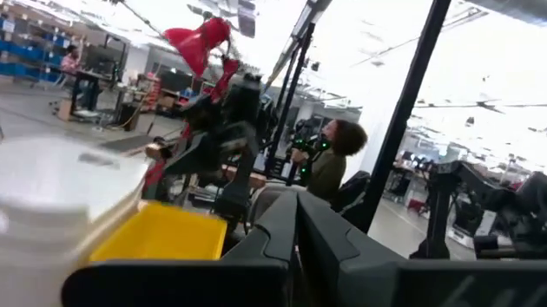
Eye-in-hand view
### What's the 3D distance pixel (64, 31) to pixel (130, 107), in feet?
Best guess: 5.2 ft.

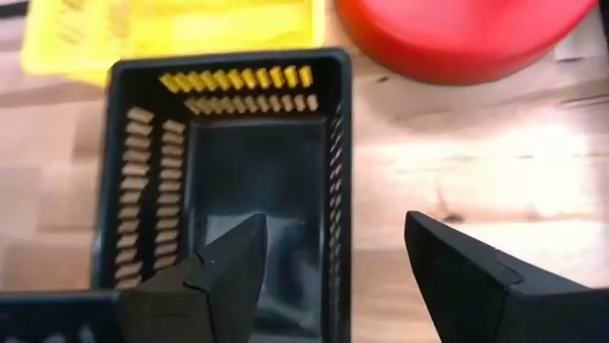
### What's the 3D distance pixel (258, 235) to pixel (552, 136), in feet?
Best guess: 0.6 ft.

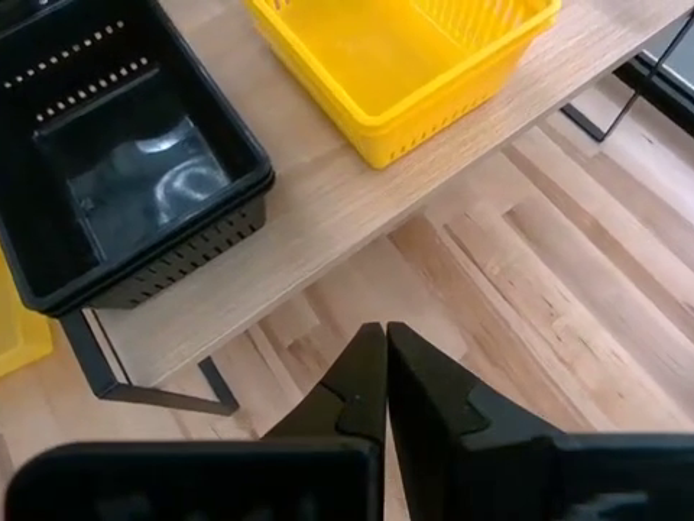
### What's the 3D distance pixel (188, 429) to pixel (9, 329), in feet?
Best guess: 0.6 ft.

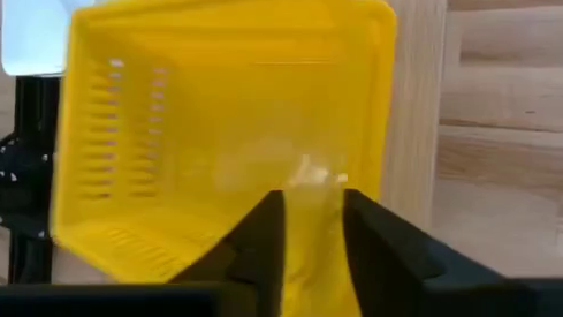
### What's the 3D distance pixel (153, 168) to pixel (508, 149), in feet?
Best guess: 0.8 ft.

